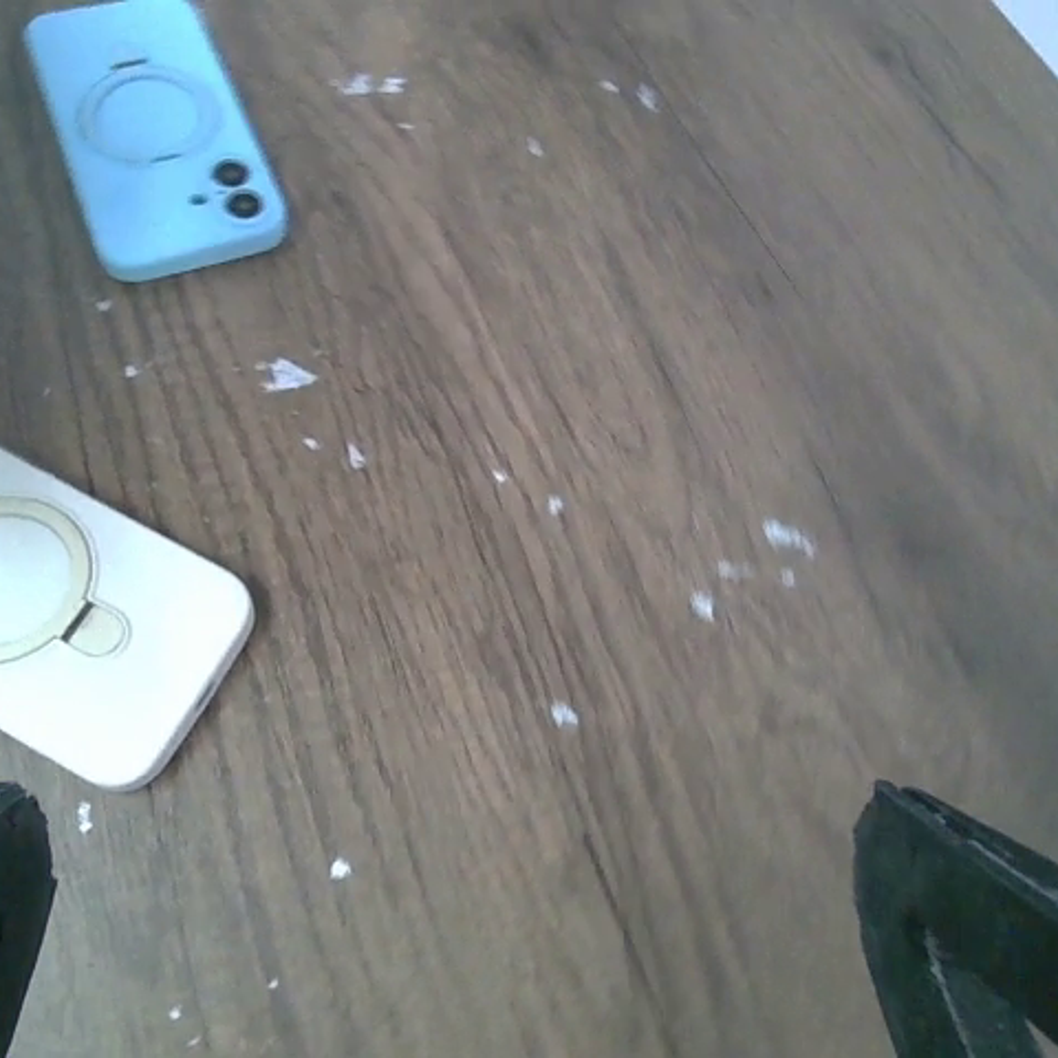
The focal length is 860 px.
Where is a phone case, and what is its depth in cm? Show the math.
Position in the image: (166, 159)
Edges: (65, 162), (241, 104)
Size in the image = sqrt((241 - 65)^2 + (162 - 104)^2) = 185 px
Physical size: about 7.7 cm
Distance from the camera = focal length * physical size / size in the image = 860 * 7.7 / 185 = 35.8 cm
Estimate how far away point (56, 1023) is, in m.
0.233
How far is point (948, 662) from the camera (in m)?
0.308
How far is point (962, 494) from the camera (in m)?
0.339
